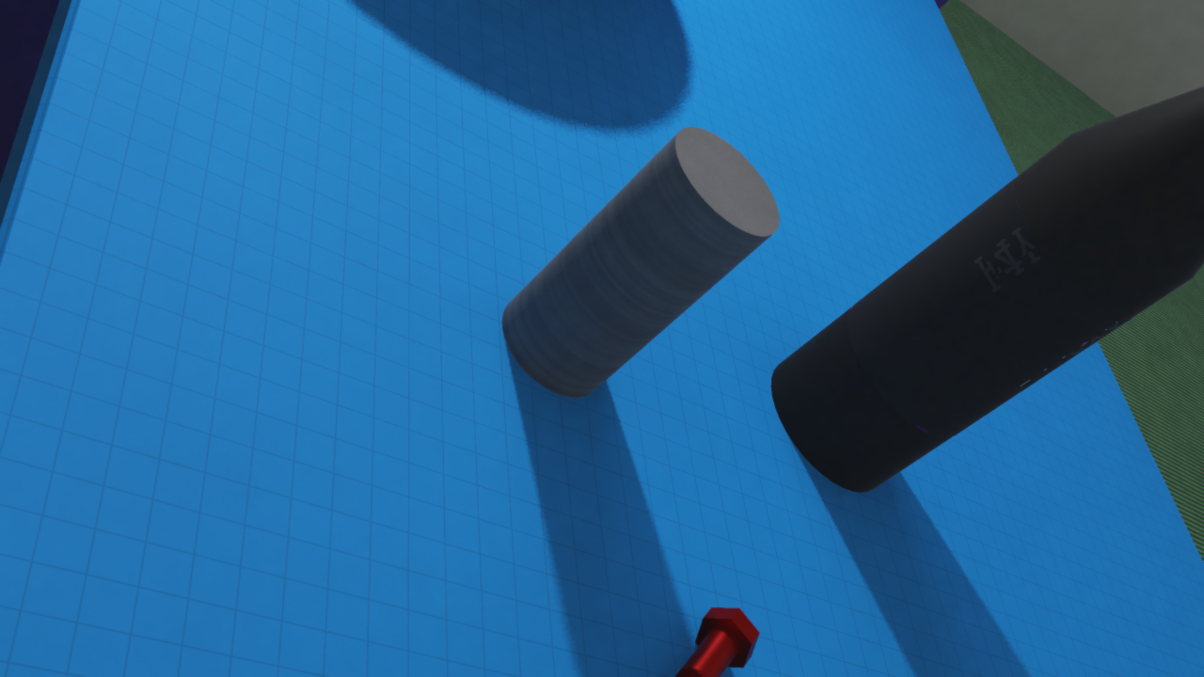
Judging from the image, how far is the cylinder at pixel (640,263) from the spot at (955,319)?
12.5 centimetres.

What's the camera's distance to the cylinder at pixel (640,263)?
34.2 centimetres.

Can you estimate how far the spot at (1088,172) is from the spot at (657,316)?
14.3 centimetres.

